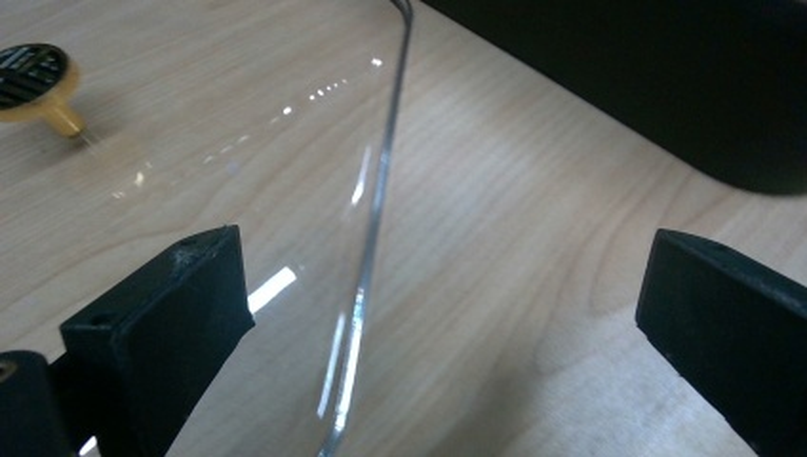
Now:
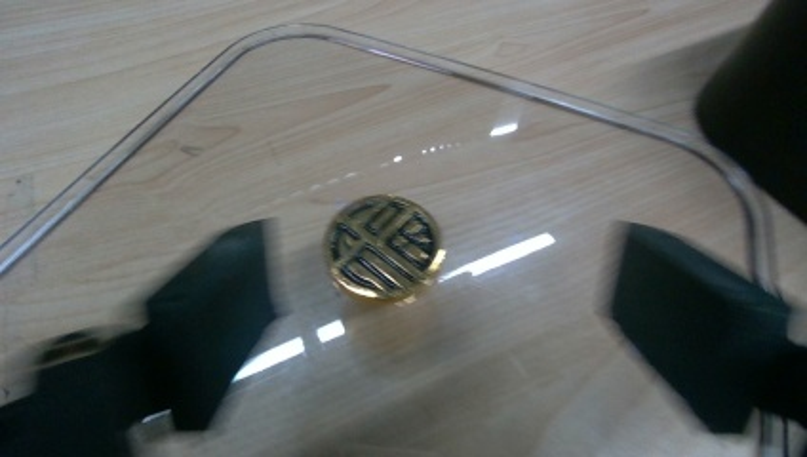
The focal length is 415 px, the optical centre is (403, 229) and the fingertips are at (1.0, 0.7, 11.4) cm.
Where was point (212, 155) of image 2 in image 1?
out of view
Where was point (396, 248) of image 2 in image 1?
[30, 76]
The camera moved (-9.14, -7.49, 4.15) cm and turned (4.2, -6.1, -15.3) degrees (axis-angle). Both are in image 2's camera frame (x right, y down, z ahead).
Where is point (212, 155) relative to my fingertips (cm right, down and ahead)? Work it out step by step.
Same point in image 1: out of view, so can't triangulate
Depth by eye ~ 17.3 cm
Right of the camera = (x - centre x) * depth / focal length = (212 - 403) * 17.3 / 415 = -8.0 cm
Down from the camera = (y - centre y) * depth / focal length = (155 - 229) * 17.3 / 415 = -3.1 cm
From the fingertips = (right, down, depth) - fingertips = (-8.0, -3.1, 17.3) - (1.0, 0.7, 11.4) = (-9.0, -3.8, 5.9) cm
Would closing now pinch that exact spot? no
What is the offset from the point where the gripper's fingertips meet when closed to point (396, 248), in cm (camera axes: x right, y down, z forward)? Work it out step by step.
Same point in image 1: (30, 76)
Lens distortion: small
Corrected for the turn = (30, 76) rotated by (-4.2, 6.1, 15.3) degrees = (155, 43)
Disparity in x = 155 - 396 = -241 px
Pixels from centre = 155 - 403 = -248 px
Depth = (focal length * move right - pixels from centre * move ahead) / disparity = (415 * (-9.14) - (-248) * 4.15) / (-241) = (-3793.1 - (-1029.2)) / (-241) = -2763.9 / (-241) = 11.5 cm
Right of the camera = (x - centre x) * depth / focal length = (396 - 403) * 11.5 / 415 = -0.2 cm
Down from the camera = (y - centre y) * depth / focal length = (248 - 229) * 11.5 / 415 = 0.5 cm
From the fingertips = (right, down, depth) - fingertips = (-0.2, 0.5, 11.5) - (1.0, 0.7, 11.4) = (-1.2, -0.2, 0.1) cm
Would closing now pinch that exact spot? yes
